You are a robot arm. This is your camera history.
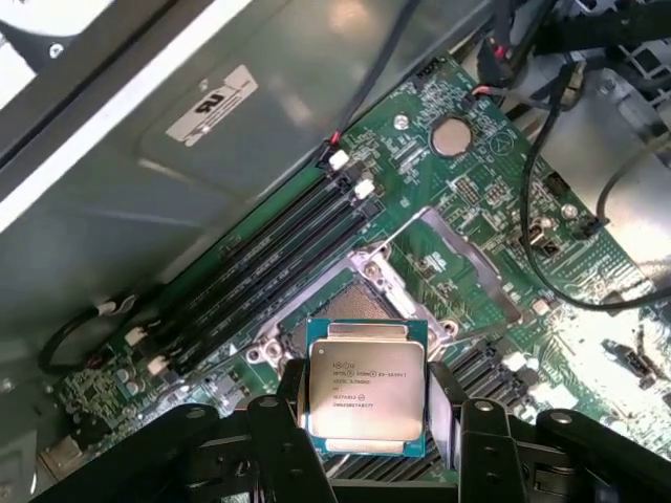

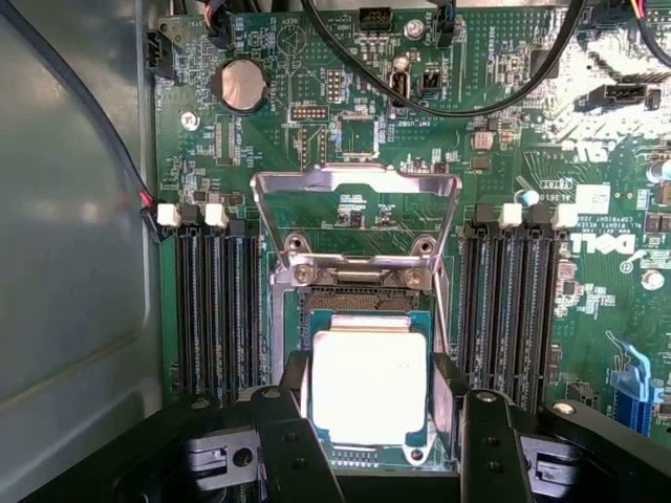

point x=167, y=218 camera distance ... 168 millimetres
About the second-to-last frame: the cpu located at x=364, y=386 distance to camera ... 136 millimetres
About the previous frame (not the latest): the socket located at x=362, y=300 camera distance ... 226 millimetres
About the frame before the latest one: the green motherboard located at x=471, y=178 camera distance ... 226 millimetres
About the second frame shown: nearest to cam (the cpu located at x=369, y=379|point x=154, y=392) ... the cpu located at x=369, y=379
